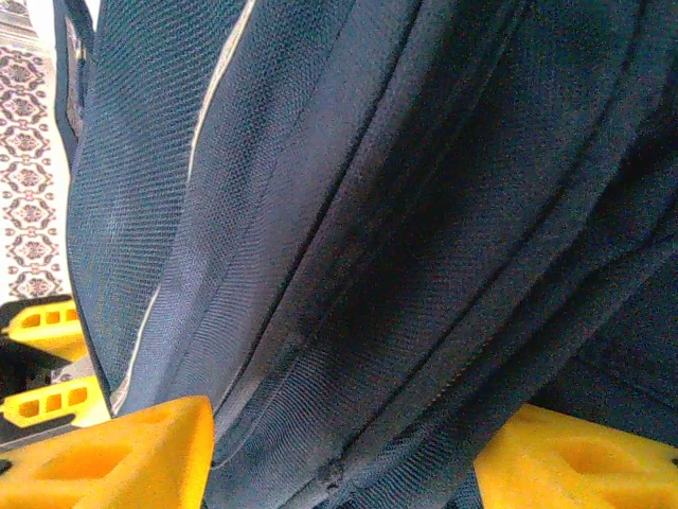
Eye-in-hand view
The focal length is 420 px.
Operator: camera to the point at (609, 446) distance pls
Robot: Maybe 69mm.
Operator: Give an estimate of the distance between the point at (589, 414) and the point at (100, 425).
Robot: Around 93mm, point to point.
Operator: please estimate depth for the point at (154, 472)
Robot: Around 65mm.
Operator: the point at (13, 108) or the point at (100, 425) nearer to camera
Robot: The point at (100, 425) is closer to the camera.
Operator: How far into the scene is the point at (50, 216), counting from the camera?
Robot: The depth is 678mm.
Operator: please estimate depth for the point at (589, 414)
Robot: That's 82mm.
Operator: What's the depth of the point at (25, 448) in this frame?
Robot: 67mm, roughly.
